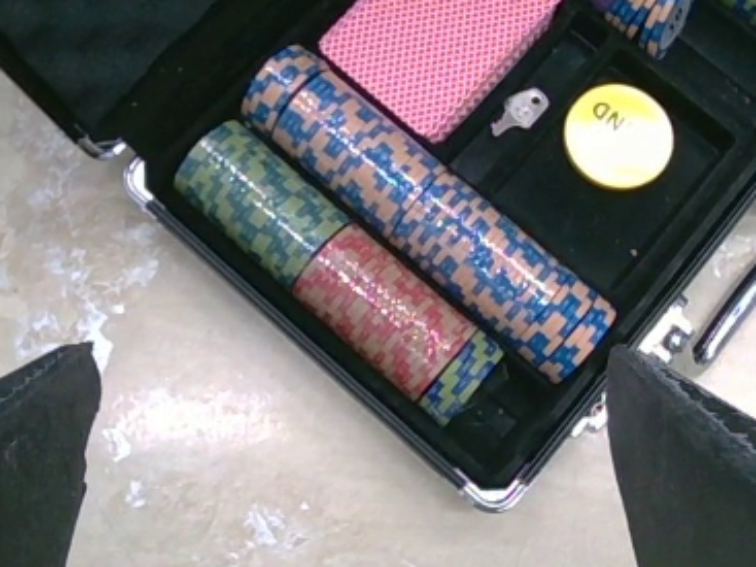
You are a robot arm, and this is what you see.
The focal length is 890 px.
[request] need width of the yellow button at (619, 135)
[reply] 4.9 centimeters
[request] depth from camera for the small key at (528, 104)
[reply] 41.0 centimeters
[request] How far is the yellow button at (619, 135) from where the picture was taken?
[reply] 40.3 centimeters
